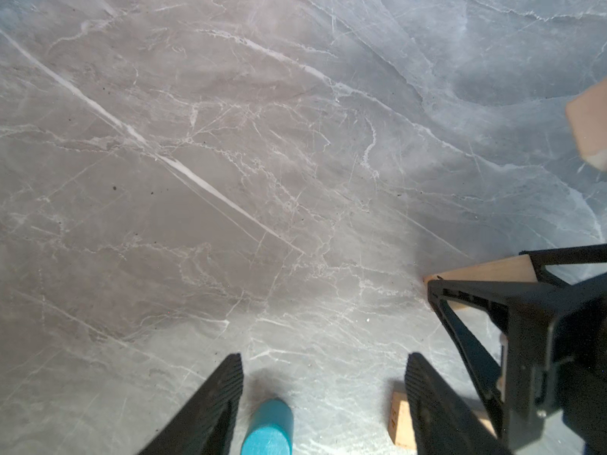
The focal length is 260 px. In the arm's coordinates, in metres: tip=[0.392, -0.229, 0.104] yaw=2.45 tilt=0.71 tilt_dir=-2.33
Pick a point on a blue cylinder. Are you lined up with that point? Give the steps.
Blue cylinder: at (268, 427)
Going straight down, the gripper lands at: (314, 331)
Offset right in the image ≈ -0.026 m
Offset up in the image ≈ -0.042 m
Image right, in the arm's axes = (cos(yaw), sin(yaw)) = (cos(2.45), sin(2.45)) = (-0.770, 0.638)
Image up, in the arm's axes = (-sin(yaw), cos(yaw)) = (-0.638, -0.770)
Move = offset right * image right + offset up * image up = -0.026 * (-0.770, 0.638) + (-0.042) * (-0.638, -0.770) = (0.047, 0.016) m
Target = tip + move = (0.392, -0.229) + (0.047, 0.016) = (0.439, -0.213) m
Distance to move = sqrt(0.047^2 + 0.016^2) = 0.050 m
Lined up (within 0.02 m)? 0.050 >= 0.02, so no
